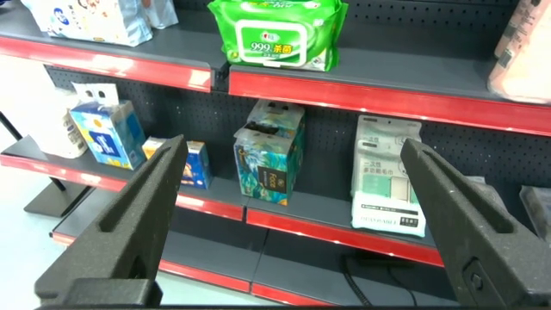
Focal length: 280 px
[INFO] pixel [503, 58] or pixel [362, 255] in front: Pixel [503, 58].
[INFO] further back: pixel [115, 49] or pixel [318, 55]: Pixel [115, 49].
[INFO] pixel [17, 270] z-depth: 112.3 centimetres.
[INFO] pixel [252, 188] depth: 73.4 centimetres.
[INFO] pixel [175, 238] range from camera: 104.3 centimetres.
